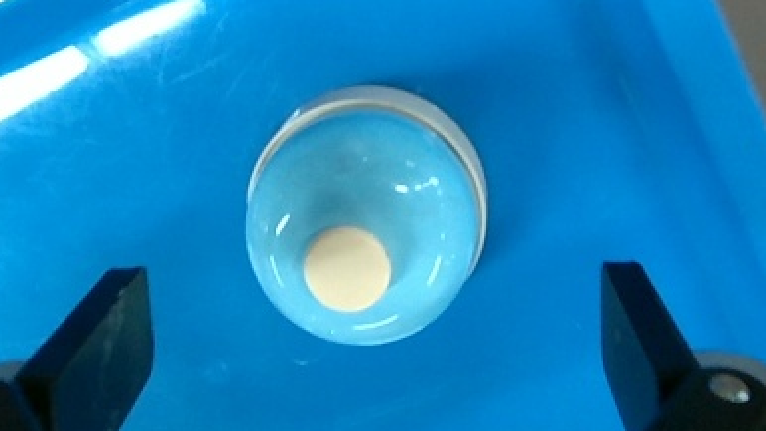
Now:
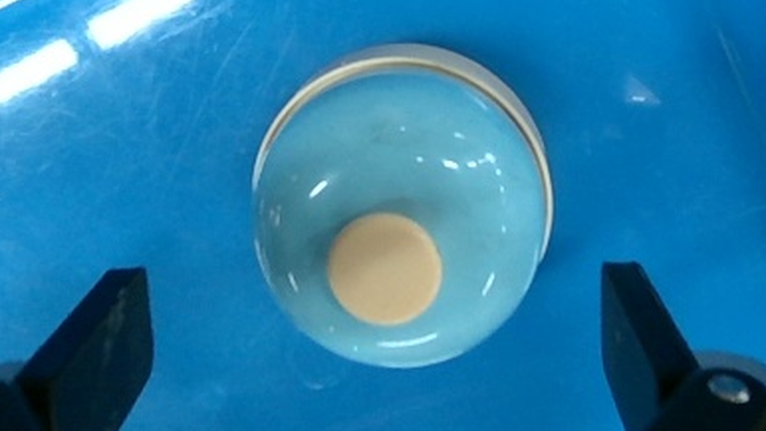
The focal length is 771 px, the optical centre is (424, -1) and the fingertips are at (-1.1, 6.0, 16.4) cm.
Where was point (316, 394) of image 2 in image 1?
[302, 369]
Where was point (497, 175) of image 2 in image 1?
[437, 195]
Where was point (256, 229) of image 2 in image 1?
[250, 235]
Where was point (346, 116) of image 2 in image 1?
[318, 150]
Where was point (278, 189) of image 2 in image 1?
[266, 207]
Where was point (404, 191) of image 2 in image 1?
[363, 208]
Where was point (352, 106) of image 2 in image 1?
[323, 142]
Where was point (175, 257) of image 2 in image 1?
[184, 256]
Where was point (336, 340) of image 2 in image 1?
[315, 325]
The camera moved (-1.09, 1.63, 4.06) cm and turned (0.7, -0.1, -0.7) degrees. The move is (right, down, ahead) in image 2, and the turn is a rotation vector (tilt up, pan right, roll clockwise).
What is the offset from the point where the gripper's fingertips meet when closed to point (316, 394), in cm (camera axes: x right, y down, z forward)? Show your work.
Match in image 1: (302, 369)
Lens distortion: small
Without the rotation = (302, 369) rotated by (-0.7, 0.1, 0.7) degrees = (298, 379)
Disparity in x = 298 - 316 = -18 px
Pixels from centre = 298 - 424 = -126 px
Depth = (focal length × move right - pixels from centre × move ahead) / disparity = (771 × (-1.09) - (-126) × 4.06) / (-18) = (-840.39 - (-511.56)) / (-18) = -328.83 / (-18) = 18.3 cm
Right of the camera = (x - centre x) × depth / focal length = (316 - 424) × 18.3 / 771 = -2.6 cm
Down from the camera = (y - centre y) × depth / focal length = (394 - (-1)) × 18.3 / 771 = 9.4 cm
Offset = (right, down, depth) - fingertips = (-2.6, 9.4, 18.3) - (-1.1, 6.0, 16.4) = (-1.5, 3.4, 1.9) cm
Would the fingertips close on that exact spot? no
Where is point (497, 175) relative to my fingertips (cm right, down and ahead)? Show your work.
Match in image 1: (437, 195)
Lens distortion: small
Without the rotation = (437, 195) rotated by (-0.7, 0.1, 0.7) degrees = (436, 205)
Disparity in x = 436 - 497 = -61 px
Pixels from centre = 436 - 424 = 12 px
Depth = (focal length × move right - pixels from centre × move ahead) / disparity = (771 × (-1.09) - 12 × 4.06) / (-61) = (-840.39 - 48.72) / (-61) = -889.11 / (-61) = 14.6 cm
Right of the camera = (x - centre x) × depth / focal length = (497 - 424) × 14.6 / 771 = 1.4 cm
Down from the camera = (y - centre y) × depth / focal length = (175 - (-1)) × 14.6 / 771 = 3.3 cm
Offset = (right, down, depth) - fingertips = (1.4, 3.3, 14.6) - (-1.1, 6.0, 16.4) = (2.5, -2.7, -1.8) cm
Would the fingertips close on that exact spot? no
